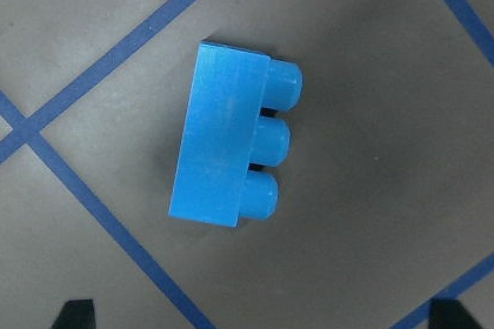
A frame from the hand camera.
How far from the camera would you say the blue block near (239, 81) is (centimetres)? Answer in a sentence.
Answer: The z-distance from the camera to the blue block near (239, 81) is 28.1 centimetres.
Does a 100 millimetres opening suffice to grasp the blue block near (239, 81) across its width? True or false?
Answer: True.
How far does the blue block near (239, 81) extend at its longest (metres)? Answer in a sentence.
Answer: A ruler laid along the blue block near (239, 81) would read about 0.094 metres.
